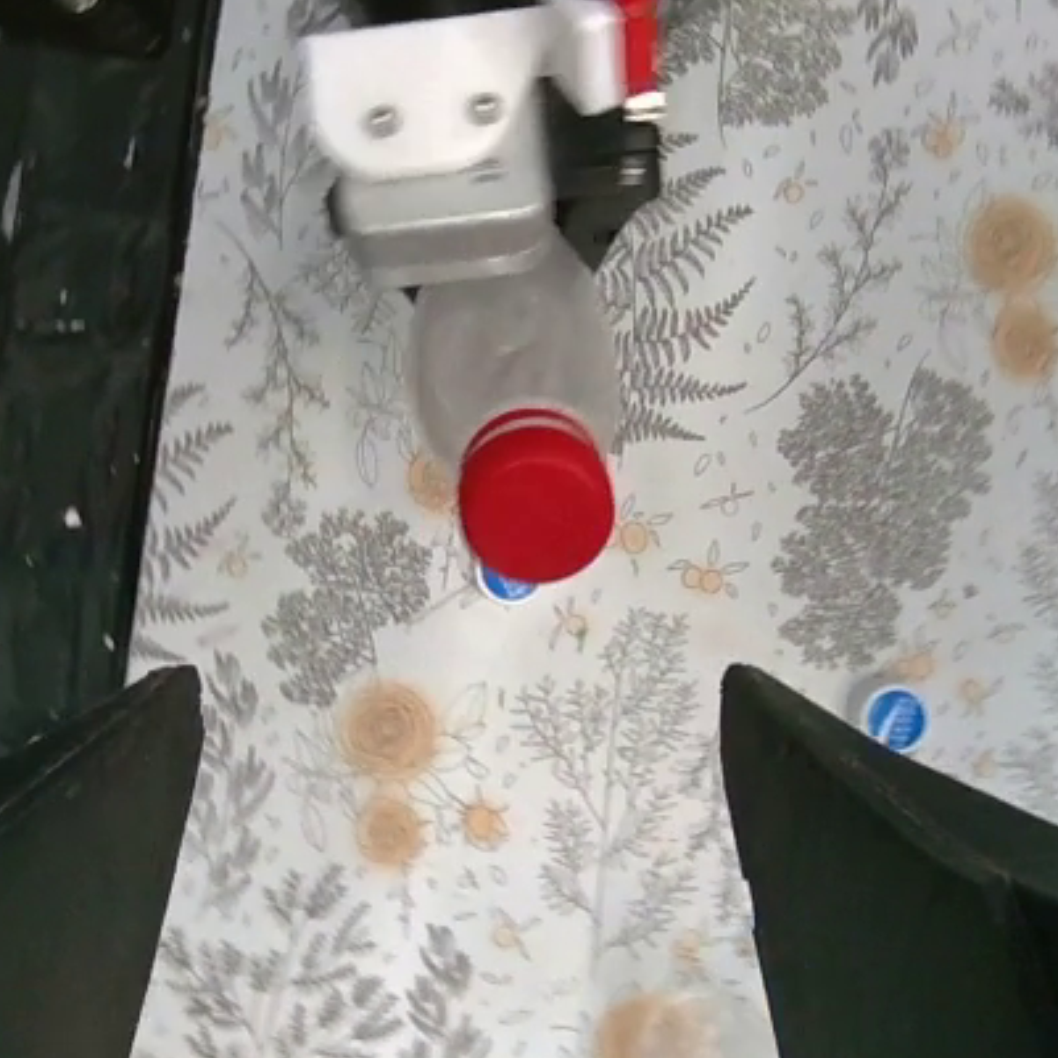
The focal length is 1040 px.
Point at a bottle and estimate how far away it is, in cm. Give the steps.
Location: (510, 354)
Edges: (432, 446), (617, 385)
Size in the image = √((617 - 432)² + (446 - 385)²) = 195 px
Real size ≈ 4.7 cm
Depth = focal length × real size / size in the image = 1040 × 4.7 / 195 = 25.1 cm
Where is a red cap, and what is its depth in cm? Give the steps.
Location: (534, 478)
Edges: (536, 415), (536, 581)
Size in the image = 581 - 415 = 166 px
Real size ≈ 3.3 cm
Depth = focal length × real size / size in the image = 1040 × 3.3 / 166 = 20.7 cm
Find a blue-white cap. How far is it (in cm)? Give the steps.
Location: (898, 718)
Edges: (868, 698), (926, 736)
Size in the image = √((926 - 868)² + (736 - 698)²) = 69 px
Real size ≈ 2.8 cm
Depth = focal length × real size / size in the image = 1040 × 2.8 / 69 = 42.2 cm
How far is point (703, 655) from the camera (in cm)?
42.8
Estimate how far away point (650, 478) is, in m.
0.43
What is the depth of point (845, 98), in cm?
42.4
